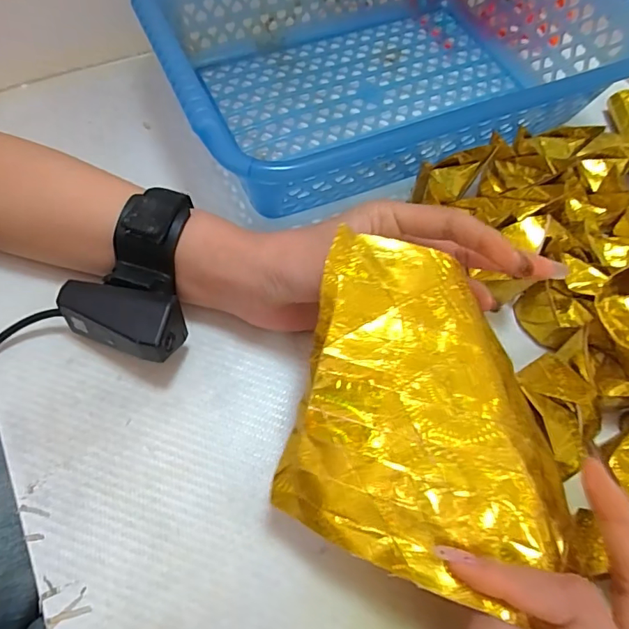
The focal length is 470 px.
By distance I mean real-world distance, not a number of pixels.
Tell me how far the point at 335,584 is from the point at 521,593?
0.317ft

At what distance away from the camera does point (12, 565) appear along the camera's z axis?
307mm

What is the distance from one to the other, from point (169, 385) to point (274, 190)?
13.3cm

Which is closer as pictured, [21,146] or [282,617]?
[282,617]

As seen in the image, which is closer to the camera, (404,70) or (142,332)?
(142,332)

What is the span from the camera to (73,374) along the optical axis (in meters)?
0.270

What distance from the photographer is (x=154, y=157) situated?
0.355m

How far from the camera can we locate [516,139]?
0.354m

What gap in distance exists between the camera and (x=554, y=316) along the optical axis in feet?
0.989

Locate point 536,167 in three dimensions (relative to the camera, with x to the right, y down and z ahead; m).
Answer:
(0.163, -0.110, 0.358)

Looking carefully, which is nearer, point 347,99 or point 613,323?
point 613,323

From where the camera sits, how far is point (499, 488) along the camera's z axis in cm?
20.0

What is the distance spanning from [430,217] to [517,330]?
0.118m

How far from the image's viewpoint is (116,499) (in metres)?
0.247

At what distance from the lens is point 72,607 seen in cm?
22.4

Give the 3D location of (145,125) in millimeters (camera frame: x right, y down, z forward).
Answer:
(-135, -151, 359)

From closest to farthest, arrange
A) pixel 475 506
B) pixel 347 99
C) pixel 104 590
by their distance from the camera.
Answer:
pixel 475 506, pixel 104 590, pixel 347 99

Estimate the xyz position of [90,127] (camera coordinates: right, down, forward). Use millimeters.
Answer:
(-179, -150, 355)

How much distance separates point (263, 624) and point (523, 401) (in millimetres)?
163

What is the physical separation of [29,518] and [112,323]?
107 mm

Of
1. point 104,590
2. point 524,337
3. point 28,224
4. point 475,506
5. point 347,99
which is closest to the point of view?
point 475,506

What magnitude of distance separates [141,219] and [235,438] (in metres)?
0.132

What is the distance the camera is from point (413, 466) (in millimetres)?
204
